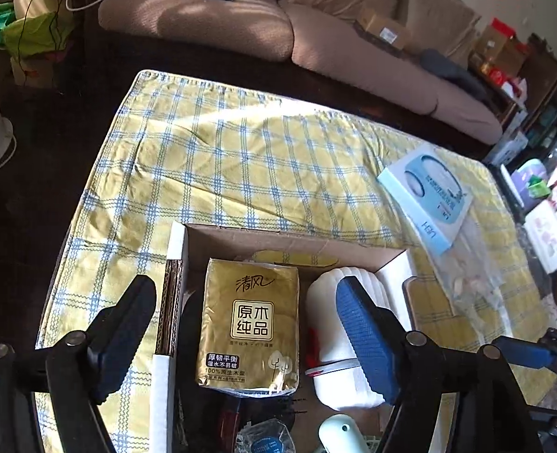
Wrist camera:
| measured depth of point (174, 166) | 27 centimeters. |
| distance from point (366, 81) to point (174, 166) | 84 centimeters. |
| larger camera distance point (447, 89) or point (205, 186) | Point (447, 89). |
